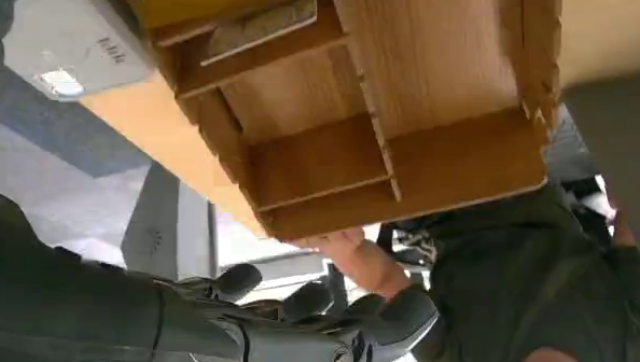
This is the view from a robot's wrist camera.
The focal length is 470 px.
[request] closer to camera: the card at pixel (261, 27) or the spot at pixel (119, 21)?
[reply] the card at pixel (261, 27)
[request] What distance is the spot at pixel (85, 24) from the camera at?
[reply] 27 centimetres
[request] Which is farther from the spot the photo was taken from, the spot at pixel (126, 191) or the spot at pixel (606, 332)?
[reply] the spot at pixel (126, 191)
[request] Tell me how far it is between the spot at pixel (106, 237) and the card at pixel (261, 27).
[reply] 272 centimetres
